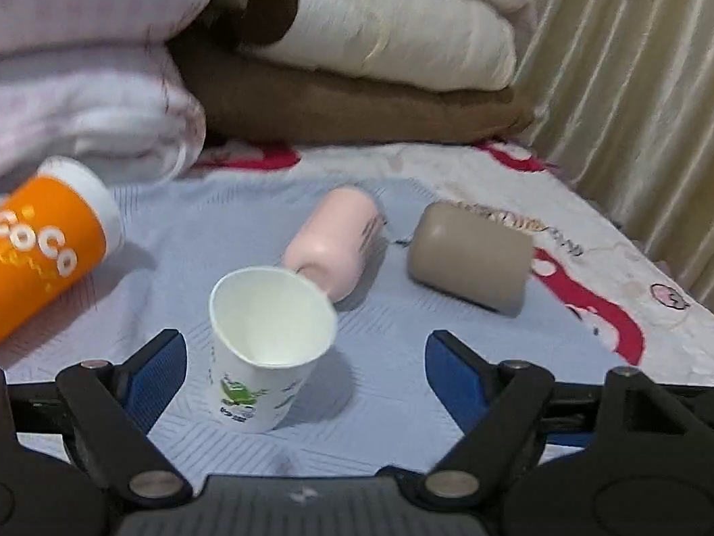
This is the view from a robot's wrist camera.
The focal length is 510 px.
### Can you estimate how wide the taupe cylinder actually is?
7.4 cm

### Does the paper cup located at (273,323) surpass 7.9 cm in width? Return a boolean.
false

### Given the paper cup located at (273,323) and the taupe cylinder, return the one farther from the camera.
the taupe cylinder

